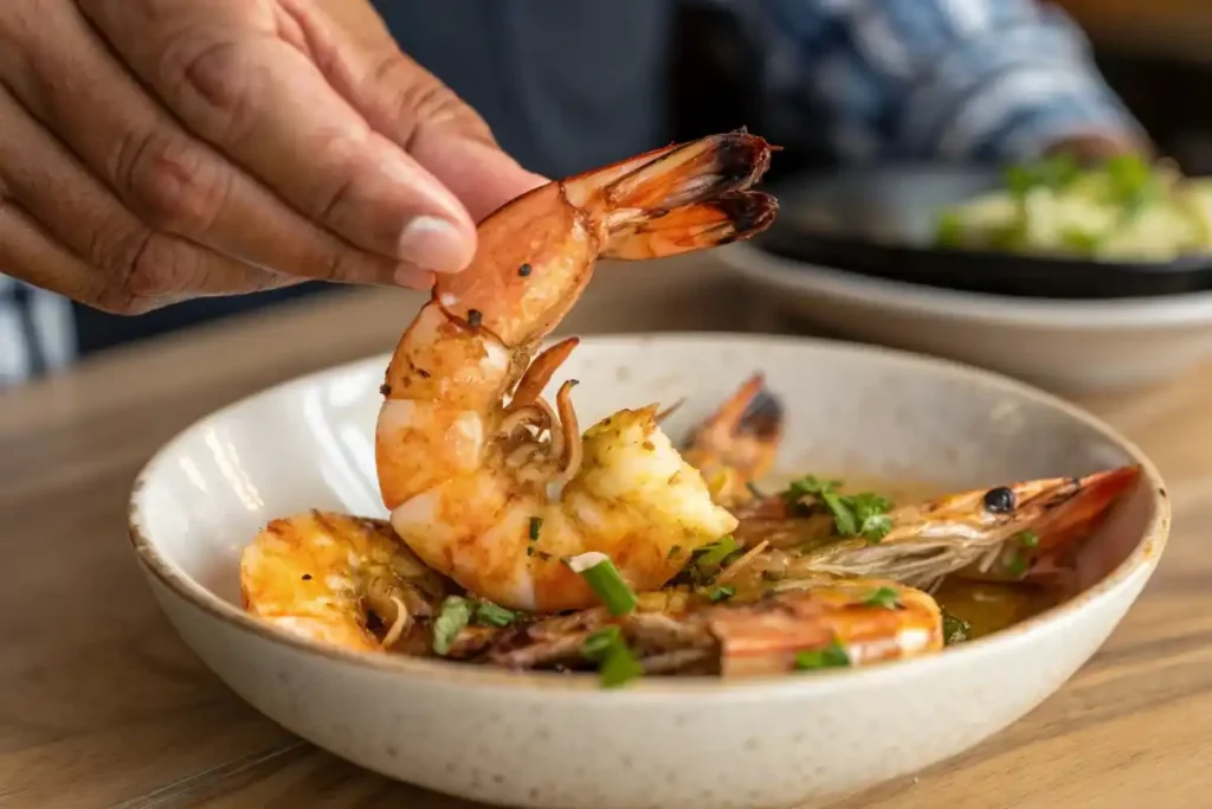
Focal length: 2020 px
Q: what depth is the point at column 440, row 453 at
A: 343 millimetres
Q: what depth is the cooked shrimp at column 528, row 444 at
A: 354 millimetres
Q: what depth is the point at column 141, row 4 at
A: 343 millimetres
